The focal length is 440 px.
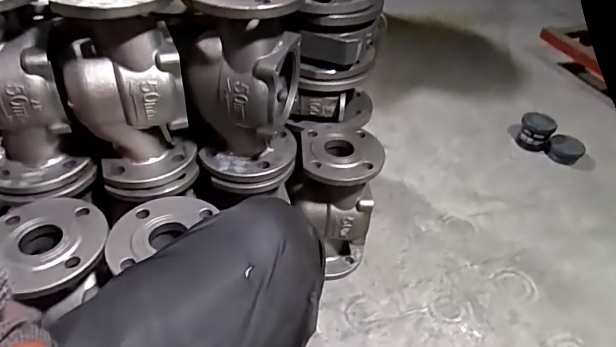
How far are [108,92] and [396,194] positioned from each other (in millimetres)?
730

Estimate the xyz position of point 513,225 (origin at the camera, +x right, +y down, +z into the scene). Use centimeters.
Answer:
(48.3, 12.2, 103.8)

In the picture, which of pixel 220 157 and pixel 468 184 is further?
pixel 468 184

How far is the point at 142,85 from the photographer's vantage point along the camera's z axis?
0.565 m

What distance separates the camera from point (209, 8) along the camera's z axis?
49.5 cm

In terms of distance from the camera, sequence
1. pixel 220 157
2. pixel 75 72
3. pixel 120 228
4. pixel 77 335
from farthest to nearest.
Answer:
pixel 220 157
pixel 120 228
pixel 75 72
pixel 77 335

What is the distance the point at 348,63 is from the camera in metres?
0.755

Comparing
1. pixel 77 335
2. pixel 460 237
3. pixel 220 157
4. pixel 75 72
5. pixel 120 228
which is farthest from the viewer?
pixel 460 237

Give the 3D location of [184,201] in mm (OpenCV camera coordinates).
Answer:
(-182, 42, 649)

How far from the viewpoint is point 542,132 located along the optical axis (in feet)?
4.028

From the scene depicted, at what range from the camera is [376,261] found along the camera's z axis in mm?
934

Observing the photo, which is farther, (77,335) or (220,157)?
(220,157)

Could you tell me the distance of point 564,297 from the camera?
35.54 inches

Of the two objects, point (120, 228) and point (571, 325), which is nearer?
point (120, 228)

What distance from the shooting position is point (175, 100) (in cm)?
60.1

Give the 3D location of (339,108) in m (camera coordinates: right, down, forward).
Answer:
(0.058, -0.122, 0.821)

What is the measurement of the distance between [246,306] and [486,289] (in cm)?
71.3

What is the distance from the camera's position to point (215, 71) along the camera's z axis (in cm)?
58.6

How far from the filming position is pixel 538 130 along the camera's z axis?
1227 millimetres

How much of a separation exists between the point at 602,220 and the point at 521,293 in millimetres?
380

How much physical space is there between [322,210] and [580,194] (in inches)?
30.51

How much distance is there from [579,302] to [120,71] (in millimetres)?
942

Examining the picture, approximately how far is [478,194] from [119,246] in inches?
34.29
